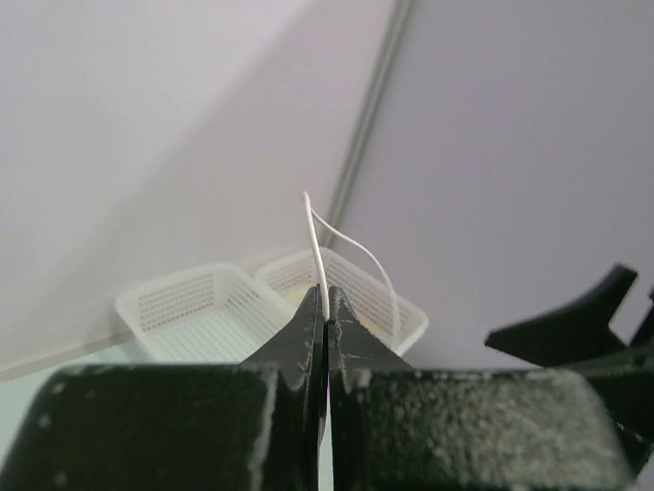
Input: Are the camera and the spot at pixel [297, 194] separated by more than 0.5 metres? Yes or no?
Output: Yes.
Input: Report the depth value at the spot at pixel [625, 142]. Answer in metres.
Output: 0.620 metres.
Input: What is the distance between the spot at pixel [526, 69] and the spot at pixel [26, 38], measured point to point (metres)?
Output: 0.736 metres.
Input: is the spot at pixel [270, 54] further away than 0.27 metres from cam
Yes or no?
Output: Yes.
